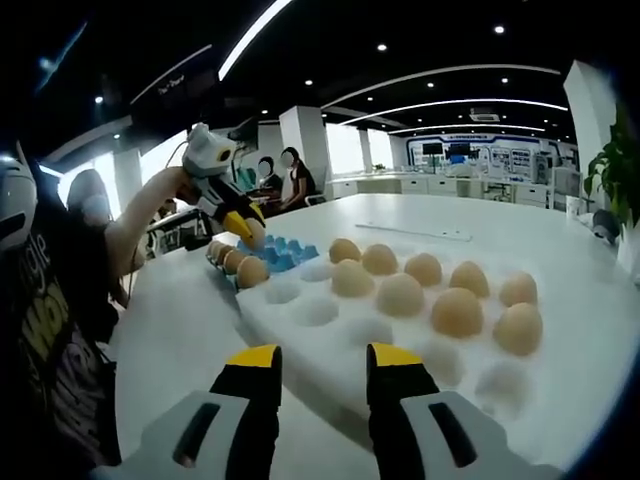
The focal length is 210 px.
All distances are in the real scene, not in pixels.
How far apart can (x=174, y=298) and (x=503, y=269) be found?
472 millimetres

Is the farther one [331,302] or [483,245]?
[483,245]

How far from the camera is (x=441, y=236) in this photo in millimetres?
384

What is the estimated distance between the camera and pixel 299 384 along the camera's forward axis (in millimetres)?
134

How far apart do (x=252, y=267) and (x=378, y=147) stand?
6.354 meters

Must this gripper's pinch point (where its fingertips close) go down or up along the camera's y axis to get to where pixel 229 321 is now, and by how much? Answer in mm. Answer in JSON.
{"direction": "down", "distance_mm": 32}

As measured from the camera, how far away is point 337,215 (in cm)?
72.0

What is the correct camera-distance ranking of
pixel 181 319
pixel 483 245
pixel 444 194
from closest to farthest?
pixel 181 319 < pixel 483 245 < pixel 444 194

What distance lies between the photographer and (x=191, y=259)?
0.483 metres

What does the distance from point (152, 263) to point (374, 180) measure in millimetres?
3125

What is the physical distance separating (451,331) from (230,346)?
0.641 feet

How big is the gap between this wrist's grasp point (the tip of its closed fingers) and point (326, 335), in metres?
0.025

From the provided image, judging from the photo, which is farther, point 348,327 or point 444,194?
point 444,194

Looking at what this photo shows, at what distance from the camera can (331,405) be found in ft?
0.370

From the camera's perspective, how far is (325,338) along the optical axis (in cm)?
14.6

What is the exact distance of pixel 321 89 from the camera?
336.3cm

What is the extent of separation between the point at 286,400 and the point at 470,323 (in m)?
0.138

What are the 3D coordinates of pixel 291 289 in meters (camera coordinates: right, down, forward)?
(-0.033, 0.044, 0.217)

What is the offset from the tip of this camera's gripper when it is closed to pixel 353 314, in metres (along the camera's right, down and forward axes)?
(0.013, 0.000, 0.037)

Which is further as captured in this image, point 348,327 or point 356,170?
point 356,170

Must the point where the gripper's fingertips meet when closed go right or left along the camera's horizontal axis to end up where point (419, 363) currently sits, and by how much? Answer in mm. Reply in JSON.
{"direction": "right", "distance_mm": 33}

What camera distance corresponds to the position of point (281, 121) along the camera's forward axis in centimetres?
417.4

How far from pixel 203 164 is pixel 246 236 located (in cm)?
13.2

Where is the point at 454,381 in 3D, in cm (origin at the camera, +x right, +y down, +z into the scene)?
(7.5, 7.7, 8.5)

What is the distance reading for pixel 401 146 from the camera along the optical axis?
5.626 m

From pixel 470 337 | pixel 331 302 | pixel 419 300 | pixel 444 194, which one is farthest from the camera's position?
pixel 444 194

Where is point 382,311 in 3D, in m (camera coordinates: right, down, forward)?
(0.047, 0.052, 0.159)
